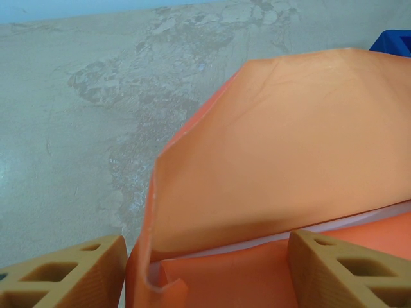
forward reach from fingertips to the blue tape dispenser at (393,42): 25.5 centimeters
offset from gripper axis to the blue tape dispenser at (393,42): right 22.4 centimeters, up 6.1 centimeters
